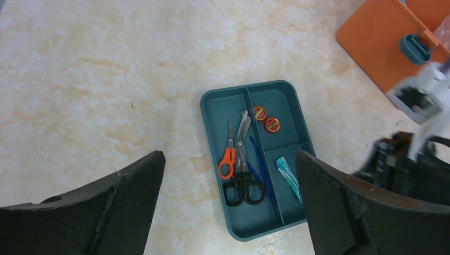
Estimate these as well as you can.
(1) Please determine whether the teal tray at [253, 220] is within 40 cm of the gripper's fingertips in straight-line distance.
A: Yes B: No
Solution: A
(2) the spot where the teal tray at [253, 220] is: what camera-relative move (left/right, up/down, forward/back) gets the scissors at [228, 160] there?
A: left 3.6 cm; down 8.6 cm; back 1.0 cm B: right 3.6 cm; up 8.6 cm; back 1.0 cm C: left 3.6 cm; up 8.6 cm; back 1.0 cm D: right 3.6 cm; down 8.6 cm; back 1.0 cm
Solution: D
